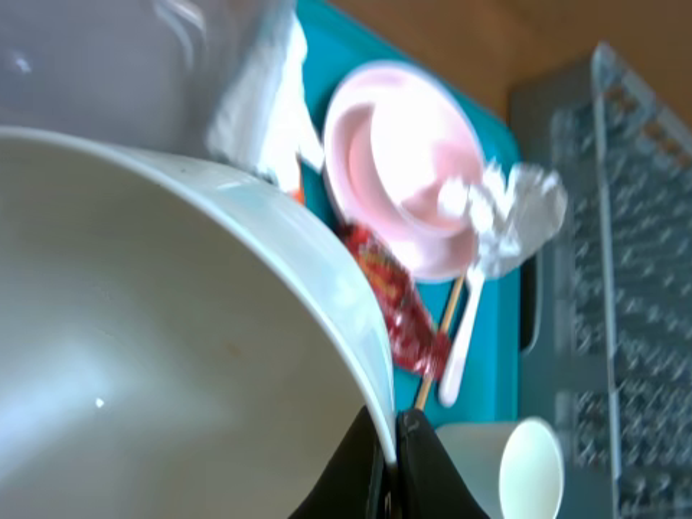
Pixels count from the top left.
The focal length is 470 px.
Could you estimate how far the surface at (294, 433) is from the camera?
Answer: approx. 138 millimeters
What is the distance between the camera and the surface at (451, 365)?
Answer: approx. 385 millimeters
How far is the surface at (166, 385) from me, looking through this camera?
Answer: approx. 145 millimeters
How far away does the surface at (104, 352) sit from the point where this was shot?
Answer: approx. 139 millimeters
